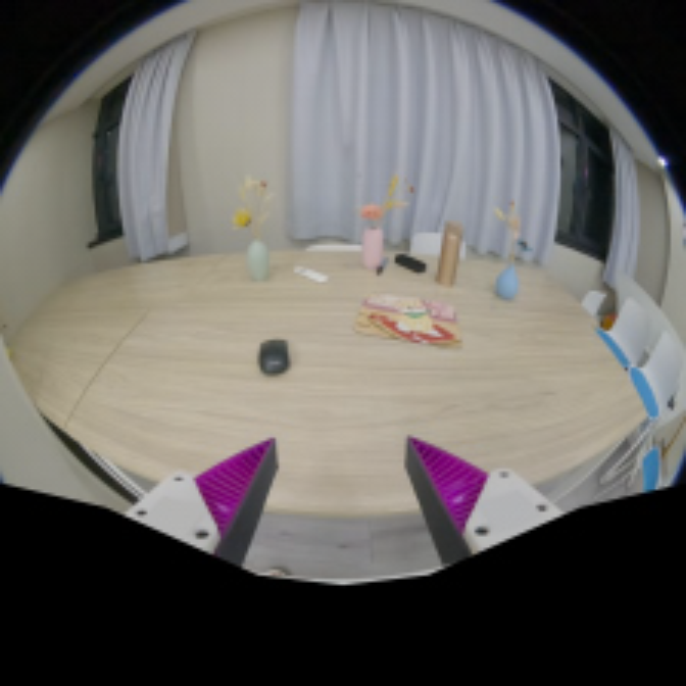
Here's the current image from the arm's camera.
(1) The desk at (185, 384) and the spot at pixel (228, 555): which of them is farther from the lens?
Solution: desk at (185, 384)
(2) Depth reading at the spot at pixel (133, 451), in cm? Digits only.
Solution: 31.9
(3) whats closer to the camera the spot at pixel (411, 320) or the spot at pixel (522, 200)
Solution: spot at pixel (411, 320)
